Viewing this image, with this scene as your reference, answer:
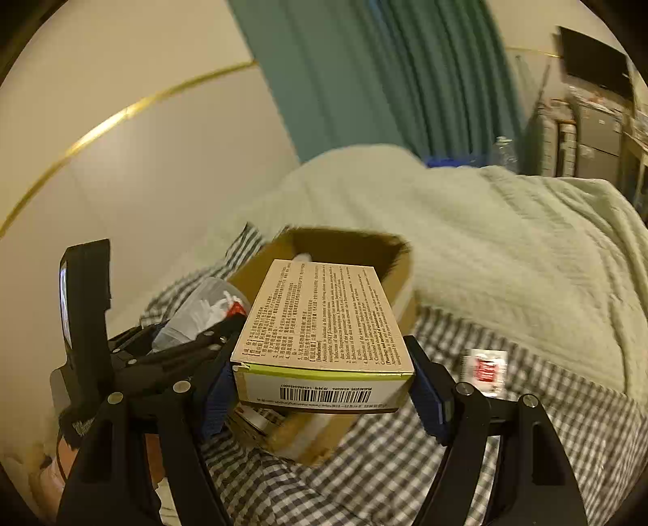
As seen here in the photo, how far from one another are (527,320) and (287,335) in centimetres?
35.2

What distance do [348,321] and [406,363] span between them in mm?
33

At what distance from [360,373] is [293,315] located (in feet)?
0.135

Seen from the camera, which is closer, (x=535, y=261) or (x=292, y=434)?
(x=292, y=434)

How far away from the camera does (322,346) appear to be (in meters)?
0.094

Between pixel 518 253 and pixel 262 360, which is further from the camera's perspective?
pixel 518 253

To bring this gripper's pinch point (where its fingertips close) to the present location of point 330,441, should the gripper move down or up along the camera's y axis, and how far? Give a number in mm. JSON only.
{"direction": "down", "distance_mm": 139}

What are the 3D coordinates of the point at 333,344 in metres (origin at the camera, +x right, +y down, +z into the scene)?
(0.005, 0.027, 0.096)

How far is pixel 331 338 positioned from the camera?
9.8 centimetres

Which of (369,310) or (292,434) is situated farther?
(292,434)

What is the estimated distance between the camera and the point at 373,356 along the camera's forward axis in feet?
0.296

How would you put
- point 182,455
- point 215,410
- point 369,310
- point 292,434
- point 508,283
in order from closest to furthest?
1. point 182,455
2. point 215,410
3. point 369,310
4. point 292,434
5. point 508,283

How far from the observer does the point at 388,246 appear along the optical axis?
300 millimetres

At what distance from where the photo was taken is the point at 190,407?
0.212ft

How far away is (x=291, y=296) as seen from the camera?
125mm

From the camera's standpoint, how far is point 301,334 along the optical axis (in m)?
0.100

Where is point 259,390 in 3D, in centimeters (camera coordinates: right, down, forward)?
(-2.4, 4.4, 8.7)

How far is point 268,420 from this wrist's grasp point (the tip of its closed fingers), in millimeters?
129

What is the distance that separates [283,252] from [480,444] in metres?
0.382

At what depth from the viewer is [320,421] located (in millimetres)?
191

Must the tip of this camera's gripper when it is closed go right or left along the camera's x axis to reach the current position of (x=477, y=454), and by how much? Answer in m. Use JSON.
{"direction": "right", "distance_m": 0.040}

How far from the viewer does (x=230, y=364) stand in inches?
3.29

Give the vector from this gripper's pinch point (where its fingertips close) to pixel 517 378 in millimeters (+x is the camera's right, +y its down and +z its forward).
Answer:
(252, 97, 100)

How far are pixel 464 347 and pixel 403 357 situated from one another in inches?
10.40

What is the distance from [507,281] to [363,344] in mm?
350

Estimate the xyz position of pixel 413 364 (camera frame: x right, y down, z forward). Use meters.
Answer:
(0.036, 0.034, 0.088)

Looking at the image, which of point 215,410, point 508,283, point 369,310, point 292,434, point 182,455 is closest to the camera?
point 182,455
